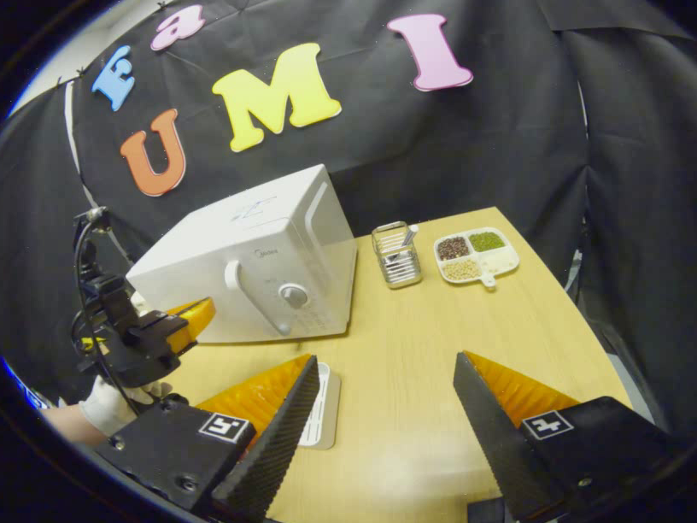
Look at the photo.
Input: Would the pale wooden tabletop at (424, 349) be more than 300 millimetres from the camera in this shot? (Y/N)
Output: Y
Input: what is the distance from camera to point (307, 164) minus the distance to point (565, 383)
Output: 544 millimetres
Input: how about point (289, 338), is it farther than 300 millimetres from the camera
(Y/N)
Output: Y
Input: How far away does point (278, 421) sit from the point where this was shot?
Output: 86 millimetres
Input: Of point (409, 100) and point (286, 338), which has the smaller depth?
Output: point (286, 338)
